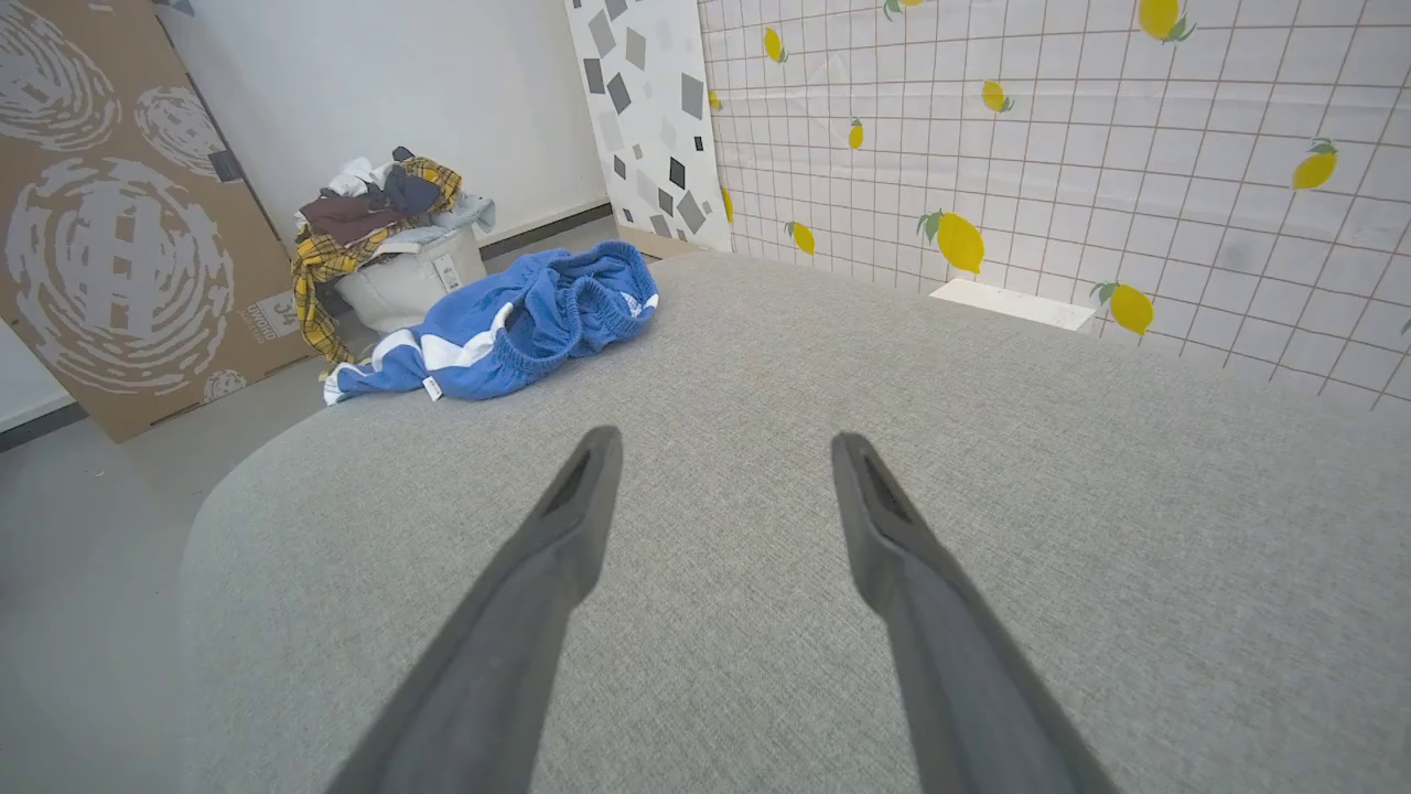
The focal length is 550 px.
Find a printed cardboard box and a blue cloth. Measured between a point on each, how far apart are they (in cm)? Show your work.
Printed cardboard box: at (144, 274), depth: about 116.8 cm
Blue cloth: at (551, 310), depth: about 36.8 cm
Offset in the image plane: about 117.8 cm
Depth offset = 116.8 - 36.8 = 80.0 cm
Straight-line distance = sqrt(offset in the image plane^2 + depth offset^2) = sqrt(117.8^2 + 80.0^2) = 142.4 cm
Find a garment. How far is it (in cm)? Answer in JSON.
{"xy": [345, 218], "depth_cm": 117.0}
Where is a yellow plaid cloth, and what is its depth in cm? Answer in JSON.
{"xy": [321, 263], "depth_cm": 117.7}
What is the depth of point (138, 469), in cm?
114.8
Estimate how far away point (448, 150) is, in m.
1.673
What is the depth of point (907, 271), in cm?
95.8
